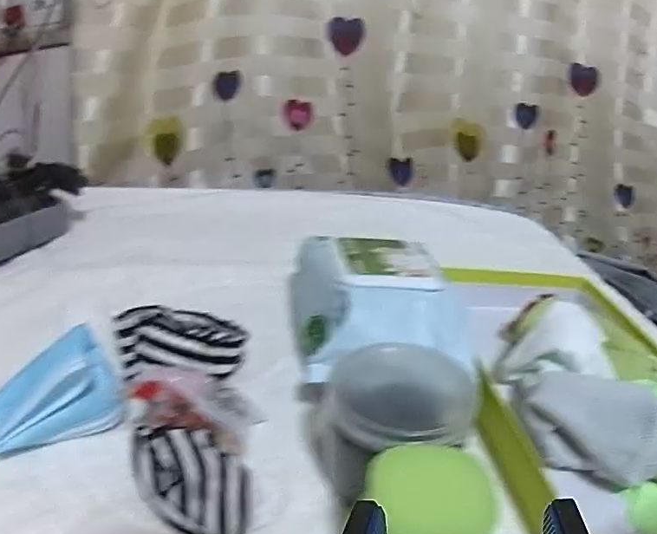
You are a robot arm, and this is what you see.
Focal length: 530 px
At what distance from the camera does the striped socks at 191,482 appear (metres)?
0.217

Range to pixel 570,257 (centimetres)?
56.7

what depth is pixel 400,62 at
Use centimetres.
73.9

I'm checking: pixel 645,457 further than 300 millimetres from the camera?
No.

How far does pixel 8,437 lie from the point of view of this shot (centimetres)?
24.1

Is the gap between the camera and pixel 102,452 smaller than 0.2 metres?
No.

